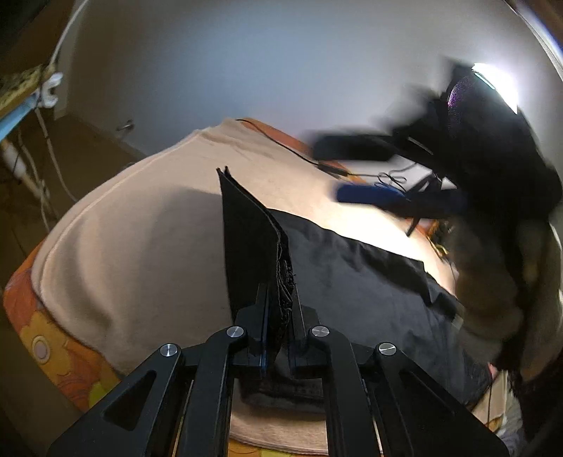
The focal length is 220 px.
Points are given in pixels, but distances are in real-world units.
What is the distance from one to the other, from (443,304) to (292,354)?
0.357 m

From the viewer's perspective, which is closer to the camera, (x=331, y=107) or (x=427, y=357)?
(x=427, y=357)

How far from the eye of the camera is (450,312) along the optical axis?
275mm

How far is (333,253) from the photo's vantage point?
0.840 ft

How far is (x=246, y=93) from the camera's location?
48.2cm

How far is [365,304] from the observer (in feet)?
0.704

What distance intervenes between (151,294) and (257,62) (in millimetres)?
568

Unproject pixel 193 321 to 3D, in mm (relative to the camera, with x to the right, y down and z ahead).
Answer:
(-65, 67, 148)

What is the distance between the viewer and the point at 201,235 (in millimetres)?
204

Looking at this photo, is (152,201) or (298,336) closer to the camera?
(298,336)

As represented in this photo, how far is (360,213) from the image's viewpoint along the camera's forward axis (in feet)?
1.273

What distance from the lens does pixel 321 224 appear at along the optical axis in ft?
0.981

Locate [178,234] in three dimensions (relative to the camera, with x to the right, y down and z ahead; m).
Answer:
(-0.096, 0.000, 0.193)

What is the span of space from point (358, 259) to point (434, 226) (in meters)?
0.404

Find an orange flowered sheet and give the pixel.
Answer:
(53, 352)

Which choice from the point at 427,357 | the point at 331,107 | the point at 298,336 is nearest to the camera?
the point at 298,336

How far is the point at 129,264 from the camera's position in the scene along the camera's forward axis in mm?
151

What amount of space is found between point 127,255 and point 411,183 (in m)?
0.551
